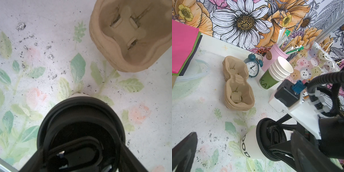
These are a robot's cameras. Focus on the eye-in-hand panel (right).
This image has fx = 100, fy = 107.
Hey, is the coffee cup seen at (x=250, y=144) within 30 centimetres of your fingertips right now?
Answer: yes
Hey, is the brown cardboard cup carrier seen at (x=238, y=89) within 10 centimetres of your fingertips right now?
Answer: no
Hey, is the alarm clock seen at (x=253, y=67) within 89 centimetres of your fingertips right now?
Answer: yes
